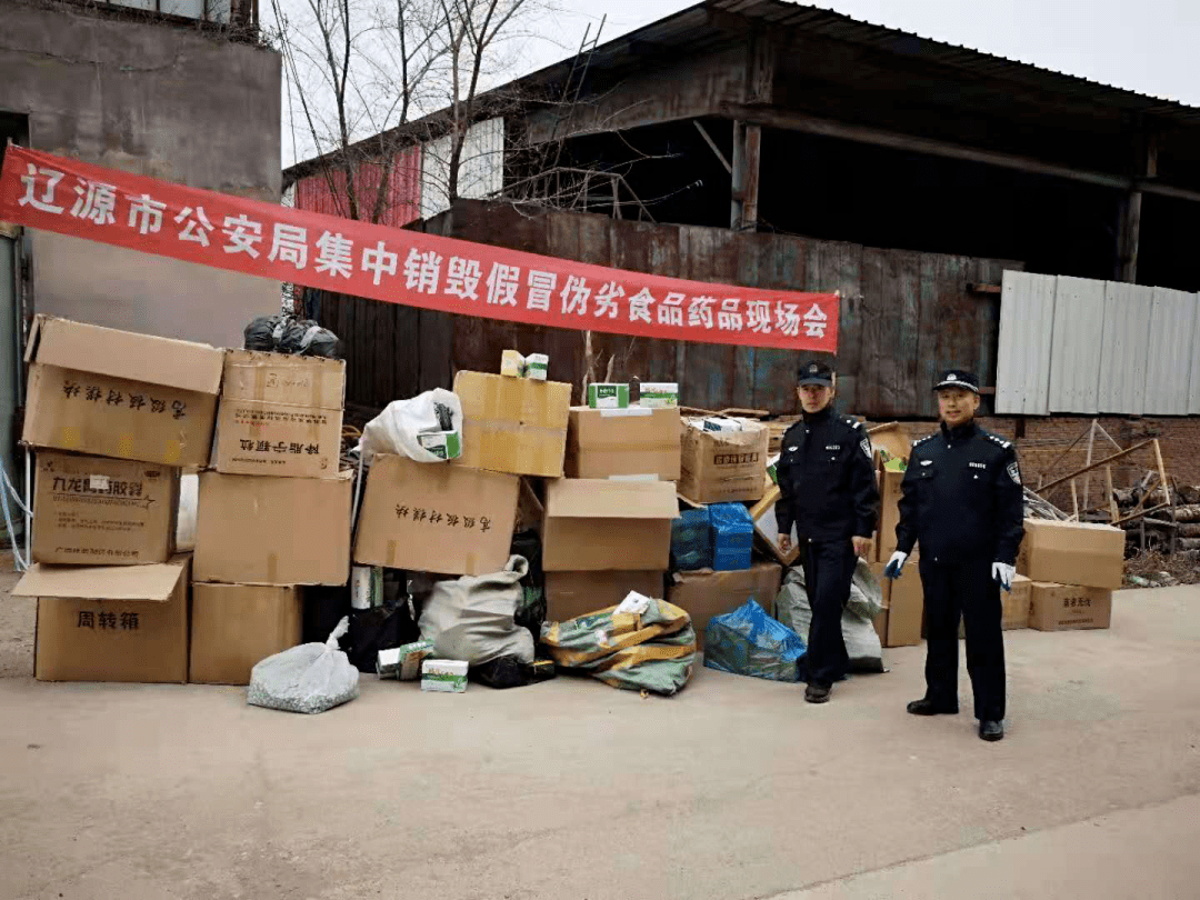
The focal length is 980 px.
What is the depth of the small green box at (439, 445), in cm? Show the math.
Opposite edges: (418, 444), (461, 444)
True span ≈ 22.7 cm
Span in pixels = 461 - 418 = 43 px
Distance from the camera = focal length × true span / span in pixels = 980 × 22.7 / 43 = 517.3 cm
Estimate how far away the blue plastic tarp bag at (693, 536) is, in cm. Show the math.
Opposite edges: (688, 509), (691, 570)
True span ≈ 37.6 cm
Span in pixels = √((691 - 688)² + (570 - 509)²) = 61 px
Distance from the camera = focal length × true span / span in pixels = 980 × 37.6 / 61 = 604.1 cm
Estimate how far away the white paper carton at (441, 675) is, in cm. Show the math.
Opposite edges: (421, 675), (467, 675)
True span ≈ 22.9 cm
Span in pixels = 467 - 421 = 46 px
Distance from the camera = focal length × true span / span in pixels = 980 × 22.9 / 46 = 487.9 cm
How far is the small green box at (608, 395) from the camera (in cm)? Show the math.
Opposite edges: (587, 395), (629, 395)
True span ≈ 25.0 cm
Span in pixels = 629 - 587 = 42 px
Distance from the camera = focal length × true span / span in pixels = 980 × 25.0 / 42 = 583.3 cm
